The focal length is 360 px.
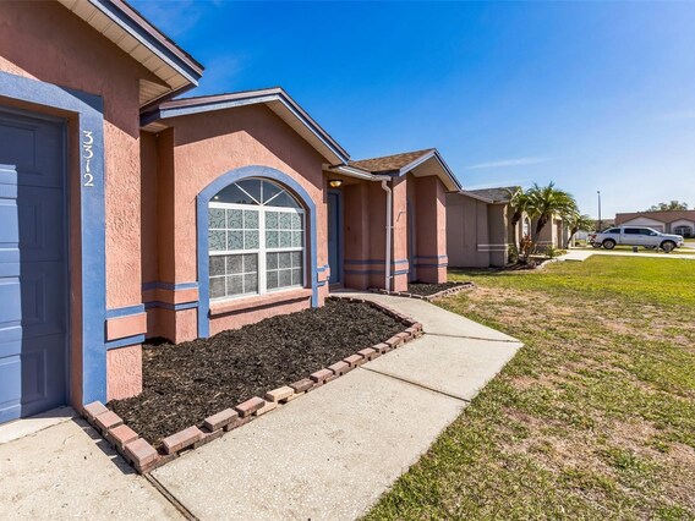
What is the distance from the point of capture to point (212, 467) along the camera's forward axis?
288 centimetres

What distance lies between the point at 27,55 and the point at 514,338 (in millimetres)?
7678

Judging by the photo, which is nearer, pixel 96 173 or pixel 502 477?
pixel 502 477

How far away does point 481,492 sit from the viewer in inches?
108

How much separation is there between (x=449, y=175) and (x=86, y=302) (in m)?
11.8

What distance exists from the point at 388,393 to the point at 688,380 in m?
4.00

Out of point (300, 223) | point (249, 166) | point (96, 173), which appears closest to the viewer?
point (96, 173)

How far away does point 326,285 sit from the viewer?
29.3ft

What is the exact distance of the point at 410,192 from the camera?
43.0 ft

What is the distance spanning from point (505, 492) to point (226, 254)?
5.34 metres

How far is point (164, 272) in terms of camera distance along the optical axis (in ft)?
18.7

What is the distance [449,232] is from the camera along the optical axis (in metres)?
20.8

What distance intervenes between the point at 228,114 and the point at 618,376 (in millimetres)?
7220

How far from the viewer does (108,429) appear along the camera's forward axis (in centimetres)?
312

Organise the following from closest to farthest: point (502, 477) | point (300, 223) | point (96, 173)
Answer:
1. point (502, 477)
2. point (96, 173)
3. point (300, 223)

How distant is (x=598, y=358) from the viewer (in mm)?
5753

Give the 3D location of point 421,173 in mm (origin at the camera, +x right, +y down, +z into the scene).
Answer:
(2587, -3091, 12880)

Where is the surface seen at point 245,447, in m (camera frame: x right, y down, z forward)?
(-0.91, 1.66, 3.18)

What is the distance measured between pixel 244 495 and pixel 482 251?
19.5 m

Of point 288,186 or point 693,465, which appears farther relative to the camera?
point 288,186

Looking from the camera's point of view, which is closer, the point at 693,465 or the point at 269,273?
the point at 693,465

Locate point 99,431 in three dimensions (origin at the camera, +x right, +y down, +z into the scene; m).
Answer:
(-2.30, 1.58, 3.26)

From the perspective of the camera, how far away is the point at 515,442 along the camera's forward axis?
3.43 m
